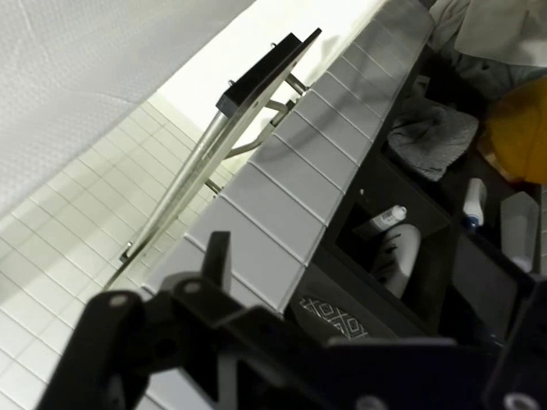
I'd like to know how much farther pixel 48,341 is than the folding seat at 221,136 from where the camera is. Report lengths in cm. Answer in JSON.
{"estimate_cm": 25.8}
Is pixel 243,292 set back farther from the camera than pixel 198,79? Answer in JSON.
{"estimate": false}
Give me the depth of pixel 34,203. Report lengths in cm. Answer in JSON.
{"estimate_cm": 117.8}
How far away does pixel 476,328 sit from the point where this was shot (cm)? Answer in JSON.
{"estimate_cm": 77.9}
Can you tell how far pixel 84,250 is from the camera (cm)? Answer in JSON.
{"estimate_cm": 117.9}
